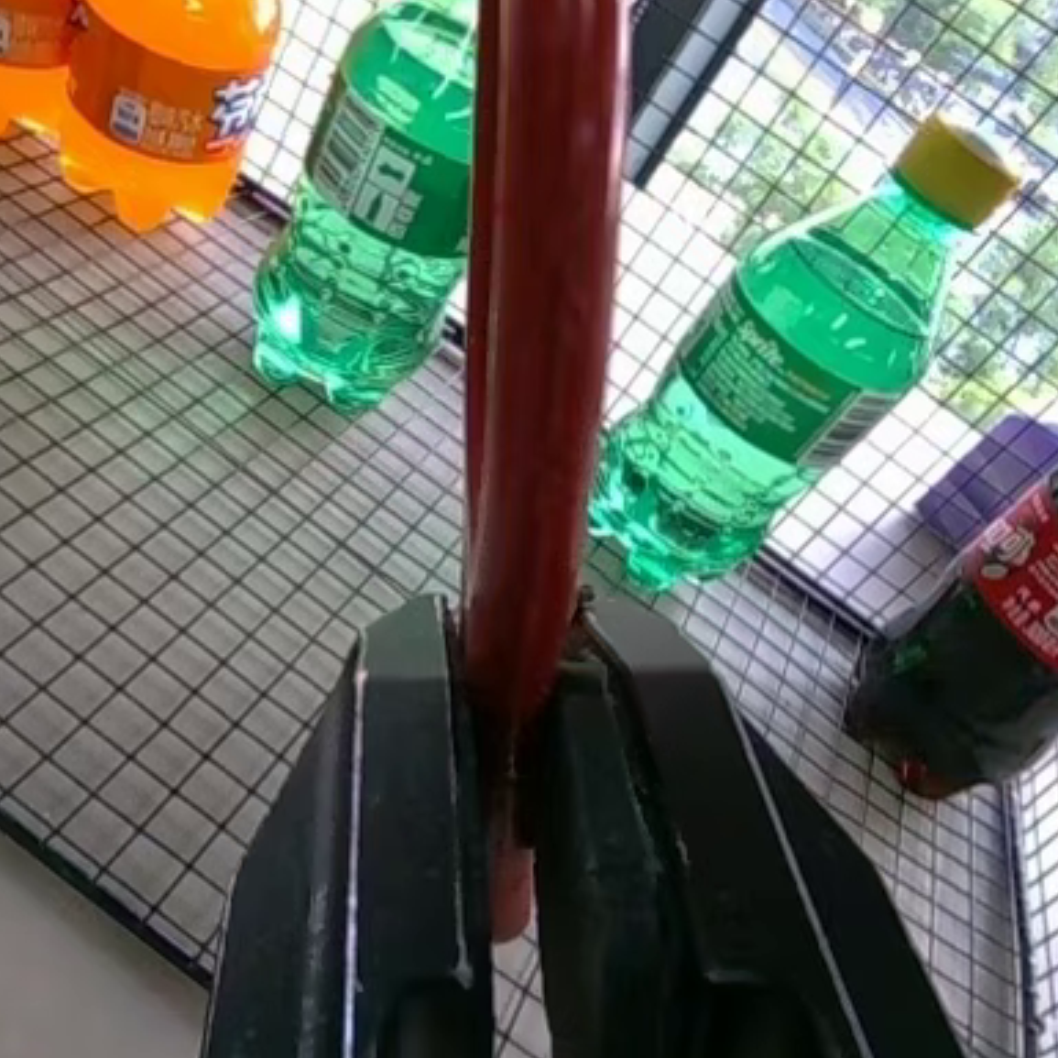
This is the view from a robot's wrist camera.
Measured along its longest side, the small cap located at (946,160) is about 2.9 centimetres.
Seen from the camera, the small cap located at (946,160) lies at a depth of 27.8 centimetres.
